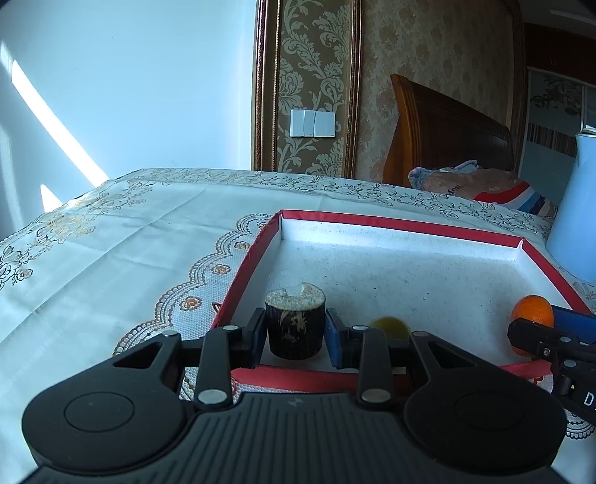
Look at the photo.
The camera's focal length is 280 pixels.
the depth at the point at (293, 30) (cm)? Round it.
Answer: Approx. 66 cm.
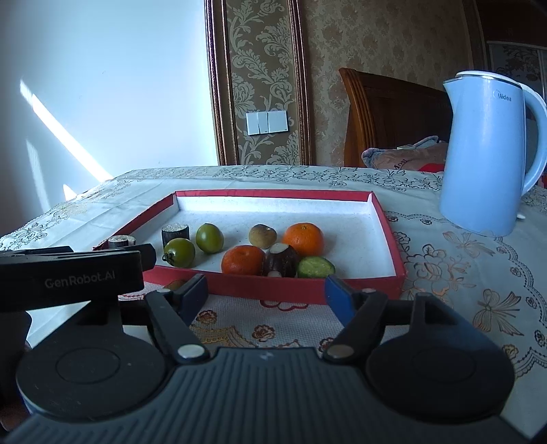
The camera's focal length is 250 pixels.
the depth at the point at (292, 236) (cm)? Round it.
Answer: Approx. 25 cm.
